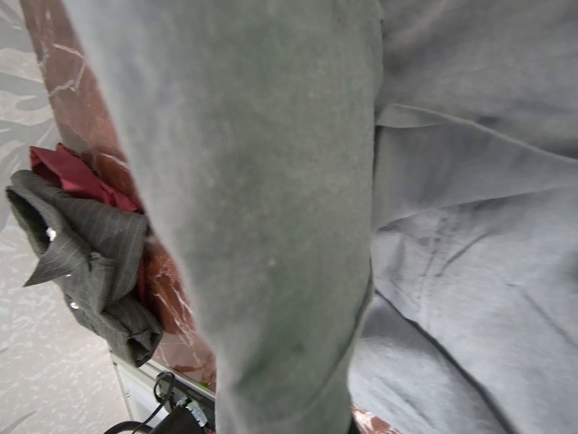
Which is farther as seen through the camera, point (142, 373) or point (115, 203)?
point (142, 373)

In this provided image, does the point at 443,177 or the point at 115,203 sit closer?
the point at 443,177

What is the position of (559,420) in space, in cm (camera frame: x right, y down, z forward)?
(15.4, 10.8, 12.5)

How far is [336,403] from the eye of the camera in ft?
0.25

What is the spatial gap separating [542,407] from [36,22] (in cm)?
68.3

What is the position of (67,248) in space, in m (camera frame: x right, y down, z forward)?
(-0.247, 0.033, 0.299)

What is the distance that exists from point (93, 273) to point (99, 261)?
0.050 feet

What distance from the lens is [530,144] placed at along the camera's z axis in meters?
0.11

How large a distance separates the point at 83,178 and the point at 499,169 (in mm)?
450

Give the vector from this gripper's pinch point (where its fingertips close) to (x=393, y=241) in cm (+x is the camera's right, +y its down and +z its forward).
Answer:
(6.3, -3.5, 6.4)

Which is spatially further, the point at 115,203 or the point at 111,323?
the point at 115,203

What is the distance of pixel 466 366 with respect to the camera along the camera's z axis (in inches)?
5.82

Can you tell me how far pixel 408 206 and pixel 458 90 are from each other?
2.48 inches

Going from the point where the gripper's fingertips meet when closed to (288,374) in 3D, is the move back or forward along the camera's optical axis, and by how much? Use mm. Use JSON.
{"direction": "back", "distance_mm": 20}

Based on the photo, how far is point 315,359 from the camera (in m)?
0.08

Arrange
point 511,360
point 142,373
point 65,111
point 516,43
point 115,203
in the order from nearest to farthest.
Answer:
point 516,43 → point 511,360 → point 115,203 → point 65,111 → point 142,373

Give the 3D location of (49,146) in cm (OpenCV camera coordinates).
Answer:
(-44.4, -12.4, 49.9)

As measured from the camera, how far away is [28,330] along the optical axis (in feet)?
1.58

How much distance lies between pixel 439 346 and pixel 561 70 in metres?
0.15

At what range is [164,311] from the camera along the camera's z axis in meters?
0.38

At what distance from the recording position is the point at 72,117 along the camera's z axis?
1.312 feet

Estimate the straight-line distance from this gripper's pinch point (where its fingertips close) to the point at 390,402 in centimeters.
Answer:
14.8

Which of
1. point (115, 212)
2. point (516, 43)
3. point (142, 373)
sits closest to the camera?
point (516, 43)

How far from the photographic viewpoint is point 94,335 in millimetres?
558

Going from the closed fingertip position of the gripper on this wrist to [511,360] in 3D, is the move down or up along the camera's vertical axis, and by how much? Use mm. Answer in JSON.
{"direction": "down", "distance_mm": 28}

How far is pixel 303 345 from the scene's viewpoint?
0.08 metres

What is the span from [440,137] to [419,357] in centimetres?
14.0
